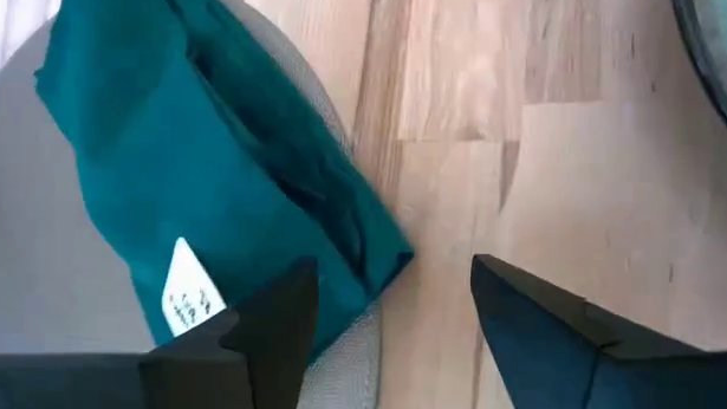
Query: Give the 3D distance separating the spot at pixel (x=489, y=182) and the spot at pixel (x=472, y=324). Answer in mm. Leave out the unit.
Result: 48
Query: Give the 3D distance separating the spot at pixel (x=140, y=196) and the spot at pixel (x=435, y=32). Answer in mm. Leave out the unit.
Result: 139
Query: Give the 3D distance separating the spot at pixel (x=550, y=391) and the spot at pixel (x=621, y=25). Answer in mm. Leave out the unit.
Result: 116
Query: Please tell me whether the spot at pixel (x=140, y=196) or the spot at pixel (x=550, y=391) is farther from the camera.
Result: spot at pixel (x=140, y=196)
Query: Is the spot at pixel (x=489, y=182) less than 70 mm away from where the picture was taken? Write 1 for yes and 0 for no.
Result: 0
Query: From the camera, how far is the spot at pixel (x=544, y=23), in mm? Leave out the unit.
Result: 131
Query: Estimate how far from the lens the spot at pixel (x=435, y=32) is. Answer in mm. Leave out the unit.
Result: 147
